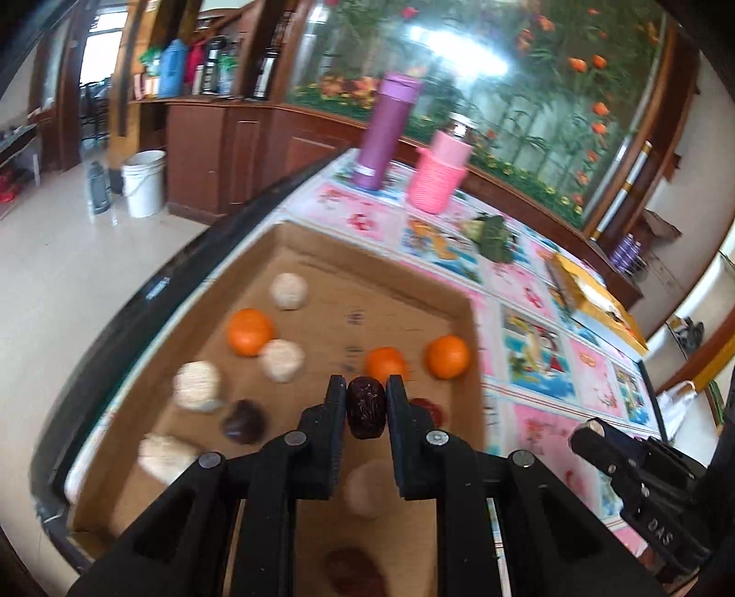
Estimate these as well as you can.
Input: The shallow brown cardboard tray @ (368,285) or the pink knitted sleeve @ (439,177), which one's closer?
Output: Closer: the shallow brown cardboard tray
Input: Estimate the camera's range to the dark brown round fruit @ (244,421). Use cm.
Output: It's about 13.7 cm away.
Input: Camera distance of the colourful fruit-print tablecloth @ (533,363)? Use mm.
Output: Somewhere near 286 mm.
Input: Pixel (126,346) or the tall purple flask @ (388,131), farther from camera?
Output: The tall purple flask @ (388,131), it's more distant.
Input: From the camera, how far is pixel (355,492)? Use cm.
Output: I'd say 12.4 cm.
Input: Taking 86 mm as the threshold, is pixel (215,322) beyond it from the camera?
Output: yep
